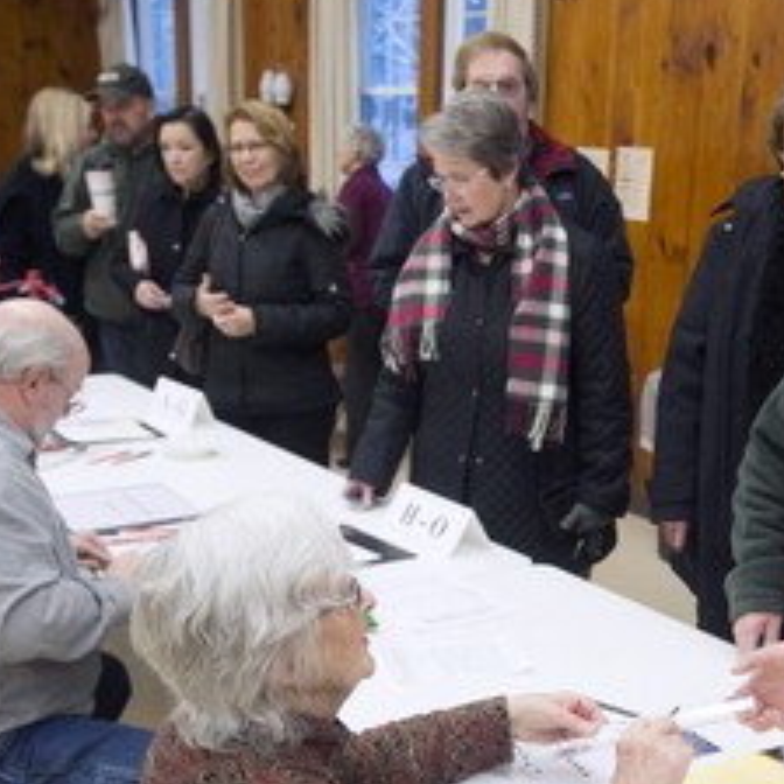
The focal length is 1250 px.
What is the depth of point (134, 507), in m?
2.559
